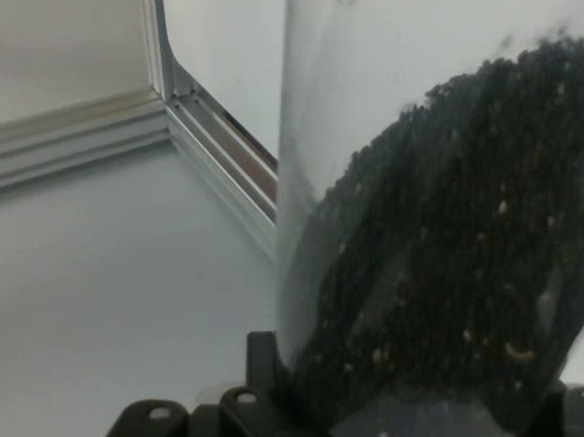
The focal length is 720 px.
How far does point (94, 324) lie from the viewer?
0.731m

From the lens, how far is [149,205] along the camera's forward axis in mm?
885

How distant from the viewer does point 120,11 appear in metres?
1.148

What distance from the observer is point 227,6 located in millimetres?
631

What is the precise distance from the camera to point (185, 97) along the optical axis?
980mm

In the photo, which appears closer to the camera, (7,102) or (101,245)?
(101,245)

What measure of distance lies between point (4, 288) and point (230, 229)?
26.1 cm

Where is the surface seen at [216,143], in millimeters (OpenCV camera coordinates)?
(-96, -95, 909)

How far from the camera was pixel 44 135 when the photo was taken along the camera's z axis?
0.892 meters

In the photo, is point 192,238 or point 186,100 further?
point 186,100

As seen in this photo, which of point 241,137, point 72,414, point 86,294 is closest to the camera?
point 72,414

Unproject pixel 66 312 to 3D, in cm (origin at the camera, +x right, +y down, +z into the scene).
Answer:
(-23.5, 9.8, 74.2)

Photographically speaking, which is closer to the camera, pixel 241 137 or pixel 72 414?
pixel 72 414

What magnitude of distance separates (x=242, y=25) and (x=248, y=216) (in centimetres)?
27.9

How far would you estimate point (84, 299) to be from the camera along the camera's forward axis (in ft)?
2.487

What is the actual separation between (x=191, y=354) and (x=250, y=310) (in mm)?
84

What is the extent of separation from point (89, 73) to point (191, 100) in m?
0.195

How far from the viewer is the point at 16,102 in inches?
39.73

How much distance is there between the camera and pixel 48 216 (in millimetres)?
858

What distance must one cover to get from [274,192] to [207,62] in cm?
18.7

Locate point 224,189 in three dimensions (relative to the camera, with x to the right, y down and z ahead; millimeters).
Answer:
(-83, -35, 885)

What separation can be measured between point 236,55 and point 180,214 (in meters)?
0.281

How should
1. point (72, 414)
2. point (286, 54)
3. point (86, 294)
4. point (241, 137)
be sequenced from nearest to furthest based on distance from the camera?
1. point (286, 54)
2. point (72, 414)
3. point (86, 294)
4. point (241, 137)
